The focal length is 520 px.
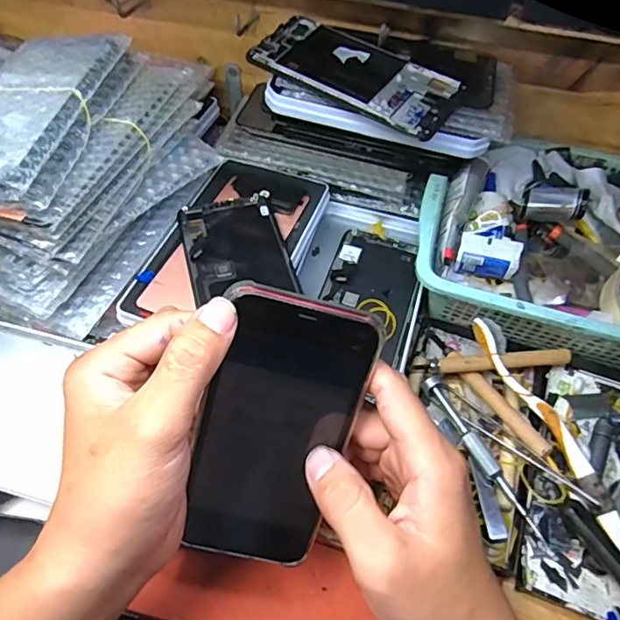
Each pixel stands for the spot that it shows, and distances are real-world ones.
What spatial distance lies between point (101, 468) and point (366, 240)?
29.8cm

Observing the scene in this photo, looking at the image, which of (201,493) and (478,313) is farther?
(478,313)

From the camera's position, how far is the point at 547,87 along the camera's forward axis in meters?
0.424

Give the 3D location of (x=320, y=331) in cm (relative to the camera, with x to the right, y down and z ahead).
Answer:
(0.5, 1.0, 24.3)

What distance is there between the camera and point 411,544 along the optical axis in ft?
0.729

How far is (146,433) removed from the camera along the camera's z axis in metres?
0.205

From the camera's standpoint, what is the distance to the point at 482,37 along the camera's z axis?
1.355ft

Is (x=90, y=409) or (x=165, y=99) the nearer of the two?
(x=90, y=409)

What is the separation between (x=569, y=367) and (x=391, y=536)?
26.1 centimetres

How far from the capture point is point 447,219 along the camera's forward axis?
1.423 feet

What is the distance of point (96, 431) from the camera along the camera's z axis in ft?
0.709

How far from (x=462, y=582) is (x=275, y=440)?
0.347ft

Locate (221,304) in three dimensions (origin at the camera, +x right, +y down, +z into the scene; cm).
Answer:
(-4.0, -0.3, 23.3)

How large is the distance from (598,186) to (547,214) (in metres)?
0.042

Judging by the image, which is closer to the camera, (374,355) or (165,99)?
(374,355)

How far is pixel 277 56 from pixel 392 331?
8.73 inches

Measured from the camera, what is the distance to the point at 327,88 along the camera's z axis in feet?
1.233

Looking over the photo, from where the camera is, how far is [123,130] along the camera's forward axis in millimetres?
353

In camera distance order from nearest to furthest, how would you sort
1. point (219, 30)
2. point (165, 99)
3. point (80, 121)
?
point (80, 121), point (165, 99), point (219, 30)

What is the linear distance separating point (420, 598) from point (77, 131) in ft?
1.072

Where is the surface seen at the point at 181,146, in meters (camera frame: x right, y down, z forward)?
(-0.100, -0.127, 0.406)

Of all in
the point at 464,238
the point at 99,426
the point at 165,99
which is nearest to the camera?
the point at 99,426

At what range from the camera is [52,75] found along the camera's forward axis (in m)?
0.345
